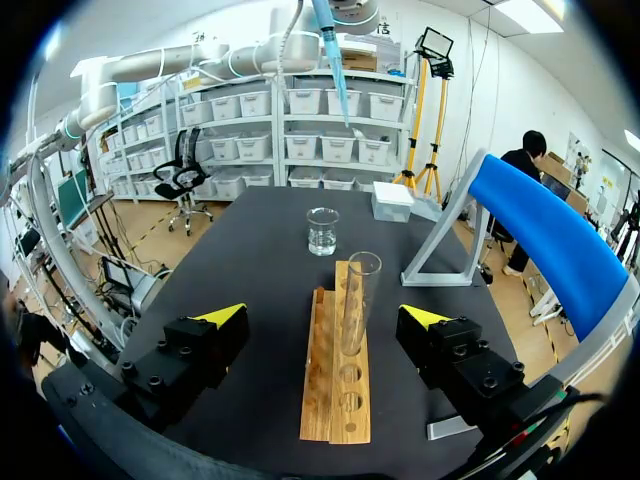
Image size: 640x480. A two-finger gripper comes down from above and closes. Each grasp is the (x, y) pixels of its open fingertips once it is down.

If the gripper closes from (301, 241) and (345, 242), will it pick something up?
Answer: No

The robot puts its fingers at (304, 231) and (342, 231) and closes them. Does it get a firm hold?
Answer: Yes

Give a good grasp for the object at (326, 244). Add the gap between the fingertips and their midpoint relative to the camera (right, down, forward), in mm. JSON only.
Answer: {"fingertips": [[302, 228], [343, 229]], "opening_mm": 83, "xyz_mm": [-3, -9, 431]}

